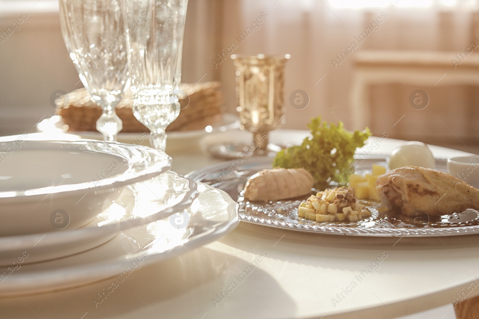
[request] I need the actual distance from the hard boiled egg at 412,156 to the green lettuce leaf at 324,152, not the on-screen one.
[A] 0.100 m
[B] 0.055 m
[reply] A
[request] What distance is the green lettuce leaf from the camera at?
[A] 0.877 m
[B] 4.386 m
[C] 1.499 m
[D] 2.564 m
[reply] A
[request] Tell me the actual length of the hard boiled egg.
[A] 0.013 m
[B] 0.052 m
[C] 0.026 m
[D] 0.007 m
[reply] B
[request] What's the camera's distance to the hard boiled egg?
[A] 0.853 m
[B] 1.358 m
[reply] A
